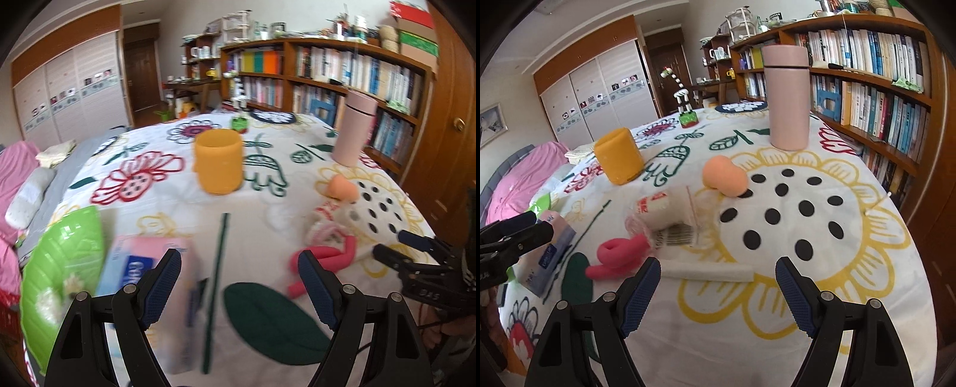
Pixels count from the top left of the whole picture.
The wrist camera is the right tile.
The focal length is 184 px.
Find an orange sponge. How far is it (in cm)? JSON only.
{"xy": [724, 177], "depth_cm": 18.8}
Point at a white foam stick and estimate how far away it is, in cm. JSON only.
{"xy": [709, 272], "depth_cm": 14.3}
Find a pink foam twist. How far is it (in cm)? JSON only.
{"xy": [617, 253], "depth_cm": 12.6}
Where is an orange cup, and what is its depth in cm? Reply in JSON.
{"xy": [618, 156], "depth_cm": 24.2}
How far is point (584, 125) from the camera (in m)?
2.61
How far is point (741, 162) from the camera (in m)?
0.25
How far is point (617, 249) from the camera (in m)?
0.13
